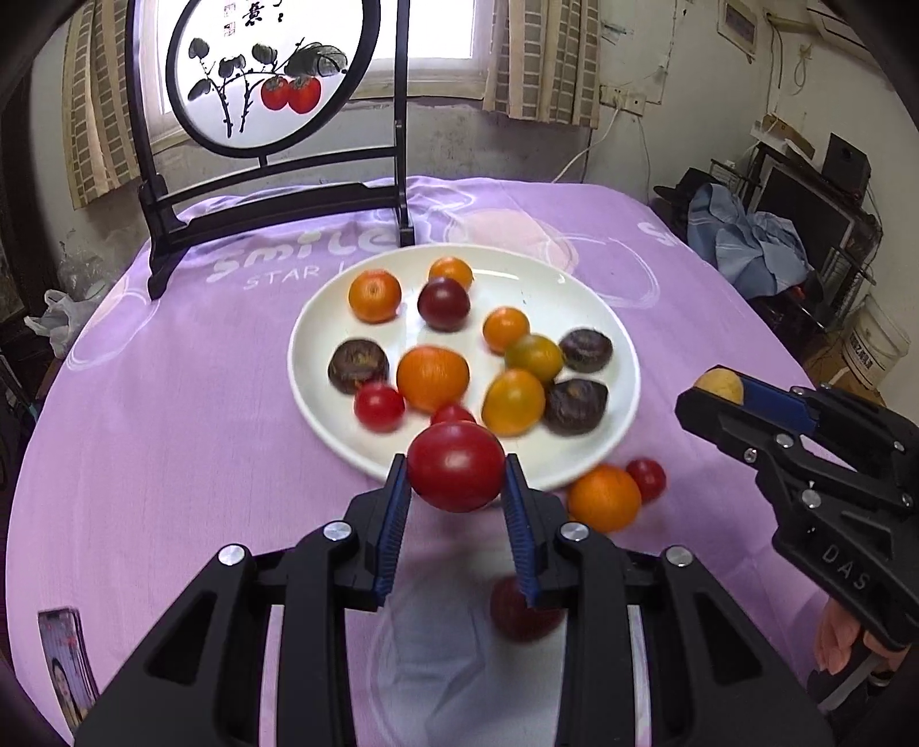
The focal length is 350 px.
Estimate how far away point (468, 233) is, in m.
0.400
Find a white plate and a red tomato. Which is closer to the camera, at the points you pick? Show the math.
White plate: pixel (615, 426), depth ≈ 20.2 cm
Red tomato: pixel (457, 466), depth ≈ 10.3 cm
Depths: 10.3 < 20.2
Closer: red tomato
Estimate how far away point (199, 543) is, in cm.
15.9
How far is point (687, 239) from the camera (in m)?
0.844
